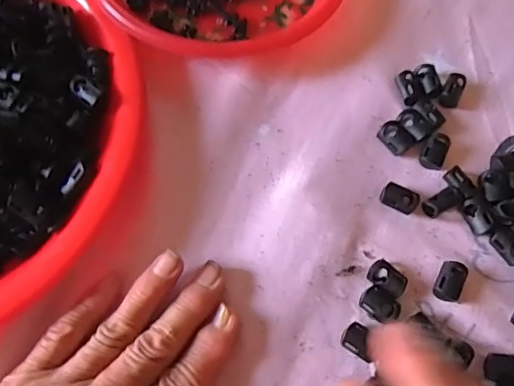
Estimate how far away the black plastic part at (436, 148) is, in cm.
29.1
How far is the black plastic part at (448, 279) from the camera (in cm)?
26.3
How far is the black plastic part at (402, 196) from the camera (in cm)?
27.9
